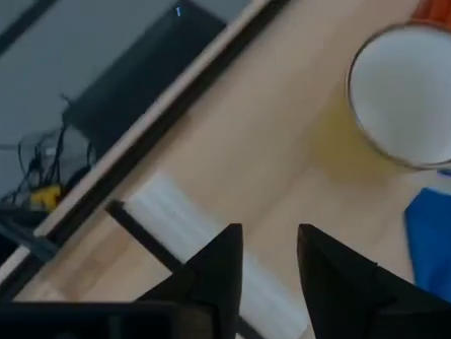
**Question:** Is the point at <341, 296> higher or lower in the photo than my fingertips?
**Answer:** Lower.

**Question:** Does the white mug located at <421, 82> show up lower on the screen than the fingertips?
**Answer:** No.

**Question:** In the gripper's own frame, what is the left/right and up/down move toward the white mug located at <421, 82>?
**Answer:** Right by 9.8 centimeters / up by 4.7 centimeters.

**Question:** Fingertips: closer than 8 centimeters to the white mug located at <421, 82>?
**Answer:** No.

